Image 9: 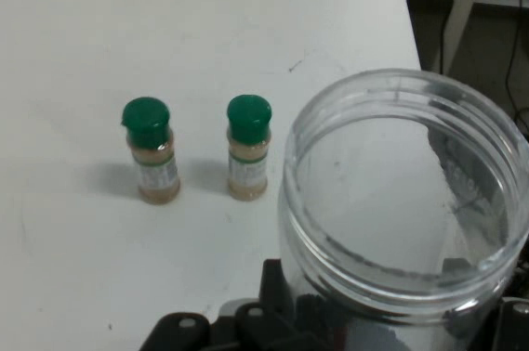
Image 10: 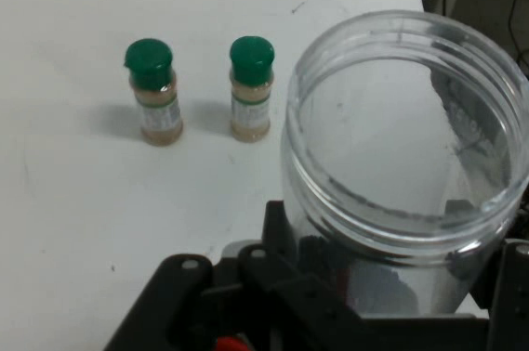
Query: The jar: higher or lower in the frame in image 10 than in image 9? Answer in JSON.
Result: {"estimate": "higher"}
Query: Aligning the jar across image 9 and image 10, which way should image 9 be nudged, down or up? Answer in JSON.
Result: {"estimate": "up"}
